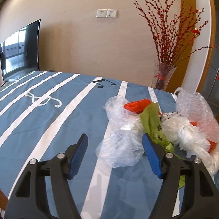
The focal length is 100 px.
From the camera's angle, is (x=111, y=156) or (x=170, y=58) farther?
(x=170, y=58)

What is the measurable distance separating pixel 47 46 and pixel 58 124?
3.540 ft

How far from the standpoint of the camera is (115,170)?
0.157 meters

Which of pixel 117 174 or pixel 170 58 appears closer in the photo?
pixel 117 174

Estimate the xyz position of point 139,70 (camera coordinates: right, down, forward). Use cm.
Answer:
(25.1, -33.5, 80.8)

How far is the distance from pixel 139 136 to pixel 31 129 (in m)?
0.247

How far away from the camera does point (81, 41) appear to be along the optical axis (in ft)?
2.474

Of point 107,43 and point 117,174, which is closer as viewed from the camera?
point 117,174

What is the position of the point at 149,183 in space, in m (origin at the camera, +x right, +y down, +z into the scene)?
(0.067, 0.128, 0.135)

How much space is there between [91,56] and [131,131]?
33.50 inches

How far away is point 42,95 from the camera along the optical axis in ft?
1.084

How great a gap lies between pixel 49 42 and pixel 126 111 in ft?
3.767

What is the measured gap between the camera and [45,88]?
37.6 cm

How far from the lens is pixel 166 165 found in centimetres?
6.3

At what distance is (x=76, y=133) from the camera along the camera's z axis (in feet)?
0.707

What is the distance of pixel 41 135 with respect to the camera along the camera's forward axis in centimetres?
19.2

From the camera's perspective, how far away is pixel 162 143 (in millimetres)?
188

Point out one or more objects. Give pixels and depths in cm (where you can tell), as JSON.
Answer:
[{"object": "clear plastic bag", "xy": [121, 146]}, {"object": "olive-green bag", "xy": [151, 120], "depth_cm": 19.0}, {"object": "blue striped tablecloth", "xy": [49, 121], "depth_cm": 23.1}, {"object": "television", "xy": [20, 49]}, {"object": "red bag", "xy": [138, 105], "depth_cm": 21.8}]
